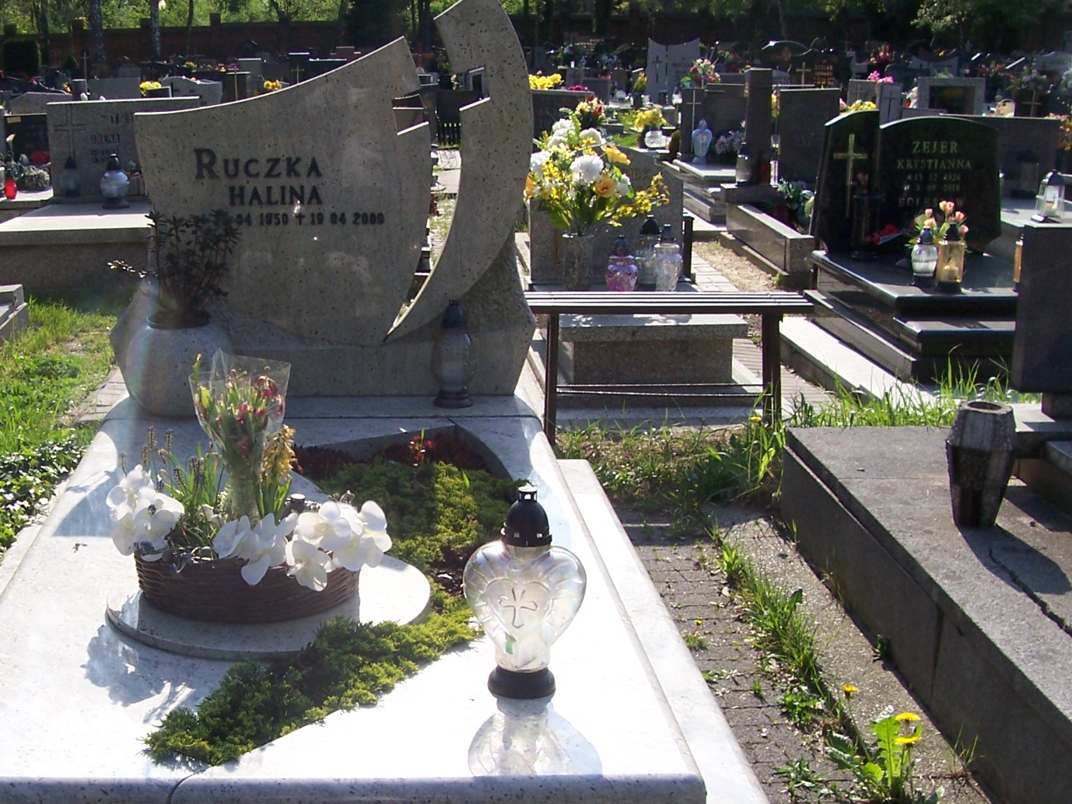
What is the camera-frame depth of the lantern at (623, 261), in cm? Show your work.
Edges: (625, 237), (616, 291)
Physical size parallel to the image plane ≈ 19.5 cm
Size in pixels = √((625 - 616)² + (291 - 237)²) = 55 px
Focal length ≈ 1560 px
Distance from the camera = focal length · physical size / size in pixels = 1560 · 19.5 / 55 = 553.1 cm
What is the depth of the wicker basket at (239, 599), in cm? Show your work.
Edges: (139, 587), (357, 591)
Physical size parallel to the image plane ≈ 37.5 cm
Size in pixels = √((357 - 139)² + (591 - 587)²) = 218 px
Distance from the camera = focal length · physical size / size in pixels = 1560 · 37.5 / 218 = 268.3 cm
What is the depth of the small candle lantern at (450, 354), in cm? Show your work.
Edges: (450, 300), (458, 408)
Physical size parallel to the image plane ≈ 27.7 cm
Size in pixels = √((458 - 450)² + (408 - 300)²) = 108 px
Distance from the camera = focal length · physical size / size in pixels = 1560 · 27.7 / 108 = 400.1 cm
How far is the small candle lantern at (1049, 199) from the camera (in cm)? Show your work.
Edges: (1053, 170), (1050, 221)
Physical size parallel to the image plane ≈ 22.3 cm
Size in pixels = √((1053 - 1050)² + (221 - 170)²) = 51 px
Distance from the camera = focal length · physical size / size in pixels = 1560 · 22.3 / 51 = 682.1 cm
